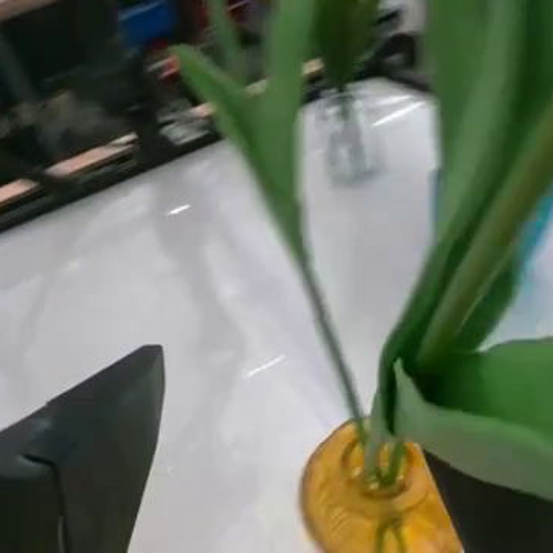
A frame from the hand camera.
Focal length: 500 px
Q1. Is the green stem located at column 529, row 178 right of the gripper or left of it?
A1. right

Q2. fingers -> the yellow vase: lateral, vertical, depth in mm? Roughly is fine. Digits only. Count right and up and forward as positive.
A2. (+37, -96, +48)

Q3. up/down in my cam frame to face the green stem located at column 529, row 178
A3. up

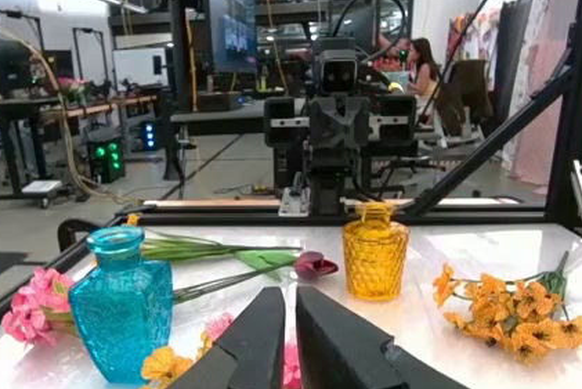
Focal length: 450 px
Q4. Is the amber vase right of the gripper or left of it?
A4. right

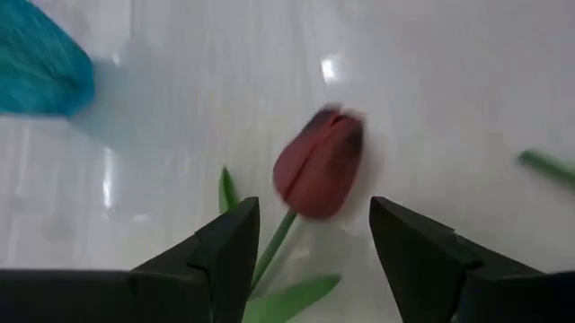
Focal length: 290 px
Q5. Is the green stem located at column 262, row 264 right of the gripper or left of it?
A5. left

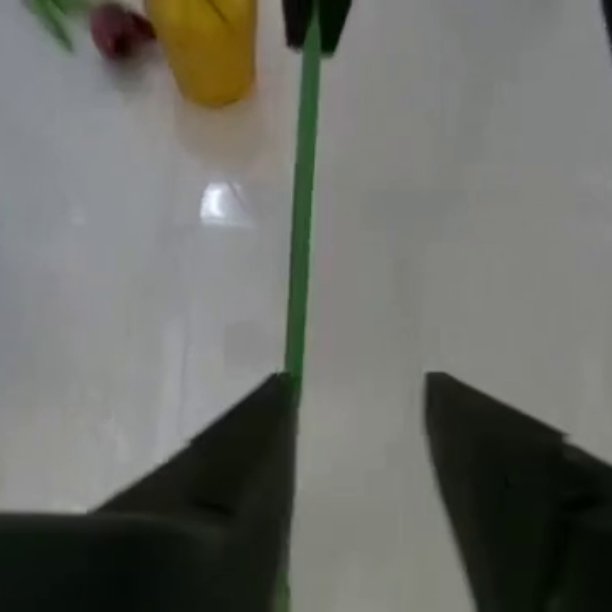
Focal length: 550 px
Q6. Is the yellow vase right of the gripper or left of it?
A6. left

